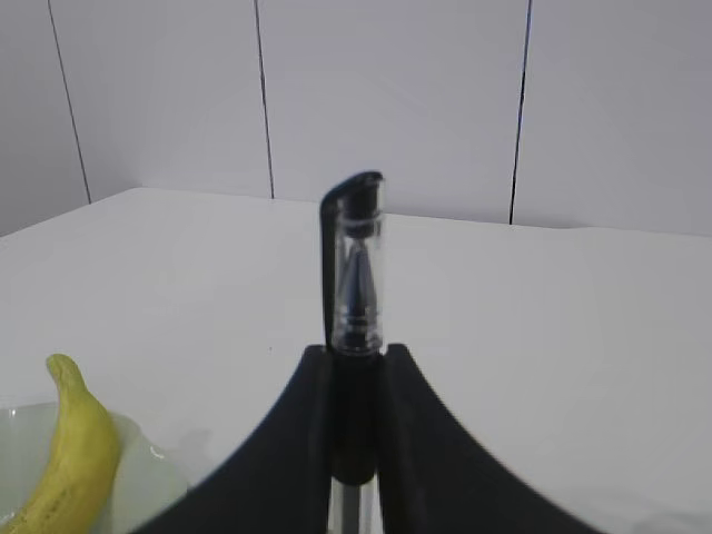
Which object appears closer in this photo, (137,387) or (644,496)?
(644,496)

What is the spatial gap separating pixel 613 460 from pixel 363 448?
325 millimetres

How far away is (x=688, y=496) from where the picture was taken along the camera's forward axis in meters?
0.337

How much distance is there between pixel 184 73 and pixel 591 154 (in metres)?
0.665

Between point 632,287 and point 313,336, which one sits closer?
point 313,336

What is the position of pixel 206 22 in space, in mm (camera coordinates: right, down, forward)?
(-243, -358, 884)

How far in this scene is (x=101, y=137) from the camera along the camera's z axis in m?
1.069

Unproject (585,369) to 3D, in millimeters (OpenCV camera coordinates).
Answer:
(193, 105, 465)

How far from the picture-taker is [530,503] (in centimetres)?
6.5

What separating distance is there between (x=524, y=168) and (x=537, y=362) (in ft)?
1.259

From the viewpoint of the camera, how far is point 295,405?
90 mm

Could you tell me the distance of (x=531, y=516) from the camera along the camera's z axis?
6.1cm

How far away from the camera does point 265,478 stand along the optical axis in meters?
0.070

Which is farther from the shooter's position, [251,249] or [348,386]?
[251,249]

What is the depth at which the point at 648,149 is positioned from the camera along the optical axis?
28.48 inches

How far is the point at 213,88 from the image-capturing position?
3.041 feet

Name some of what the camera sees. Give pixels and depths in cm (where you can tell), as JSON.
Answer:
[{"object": "banana", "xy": [67, 468], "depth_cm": 29.8}, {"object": "black-capped clear pen", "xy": [354, 268]}]

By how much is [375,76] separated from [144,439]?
0.631 meters
